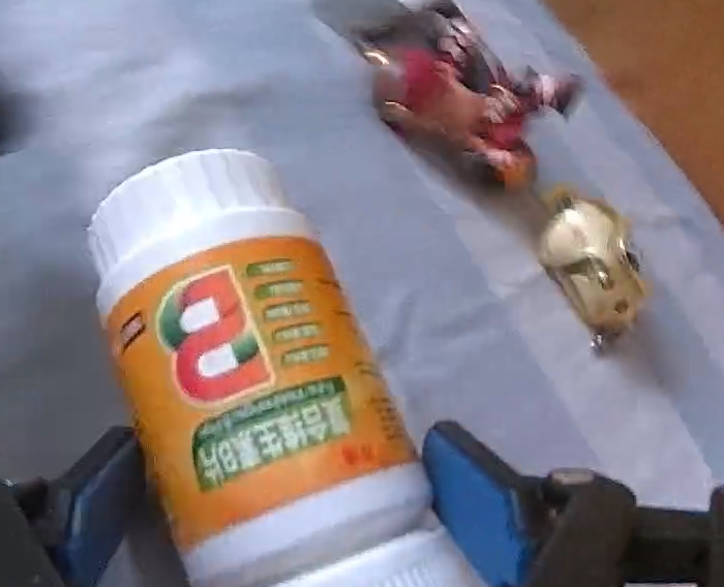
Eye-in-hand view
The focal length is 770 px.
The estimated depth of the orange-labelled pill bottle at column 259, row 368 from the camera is 5 inches.
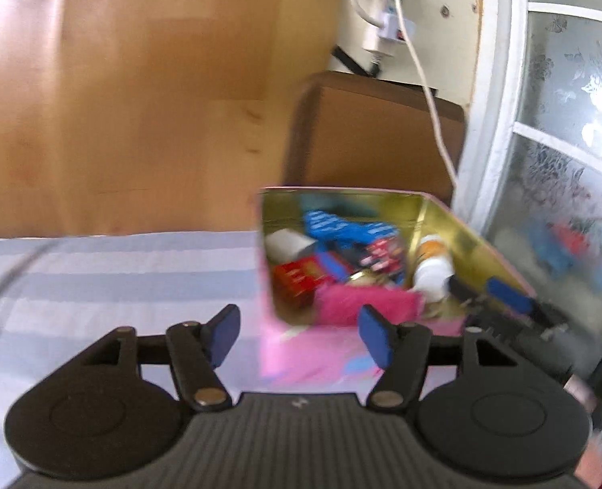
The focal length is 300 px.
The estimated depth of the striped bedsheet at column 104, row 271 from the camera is 13 inches.
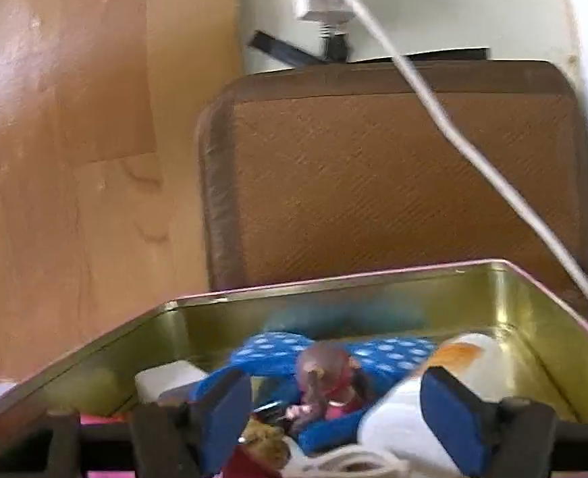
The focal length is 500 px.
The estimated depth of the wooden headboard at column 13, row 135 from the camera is 17 inches.
